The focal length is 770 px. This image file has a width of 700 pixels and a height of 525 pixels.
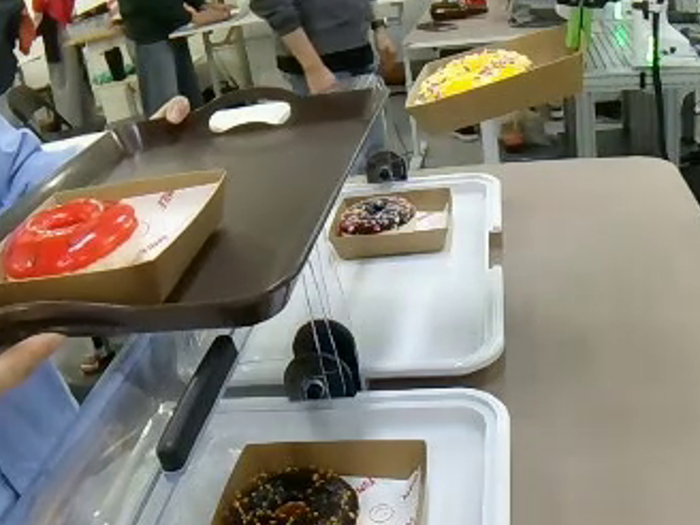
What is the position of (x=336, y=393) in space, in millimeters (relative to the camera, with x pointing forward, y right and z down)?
(618, -12, 105)

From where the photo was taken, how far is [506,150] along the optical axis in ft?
9.013

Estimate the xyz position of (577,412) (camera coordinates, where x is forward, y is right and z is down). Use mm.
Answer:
(601, 184, 120)

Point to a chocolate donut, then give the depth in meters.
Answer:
(291,513), 0.510 meters

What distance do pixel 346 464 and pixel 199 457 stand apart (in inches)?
5.09

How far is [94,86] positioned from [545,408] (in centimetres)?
443.0

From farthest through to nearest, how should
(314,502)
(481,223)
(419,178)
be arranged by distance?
(419,178) → (481,223) → (314,502)

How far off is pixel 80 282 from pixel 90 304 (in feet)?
0.059

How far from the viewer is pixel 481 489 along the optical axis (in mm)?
526

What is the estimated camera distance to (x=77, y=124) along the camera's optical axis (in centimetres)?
434.8

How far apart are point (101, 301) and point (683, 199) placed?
770mm

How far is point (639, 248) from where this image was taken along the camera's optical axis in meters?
0.832

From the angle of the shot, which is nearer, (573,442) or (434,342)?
(573,442)

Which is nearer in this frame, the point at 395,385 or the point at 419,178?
the point at 395,385

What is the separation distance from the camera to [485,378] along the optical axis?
66.1 centimetres

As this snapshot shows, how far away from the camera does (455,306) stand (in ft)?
2.492

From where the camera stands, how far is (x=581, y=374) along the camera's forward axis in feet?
2.121

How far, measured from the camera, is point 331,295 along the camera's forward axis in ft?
2.688
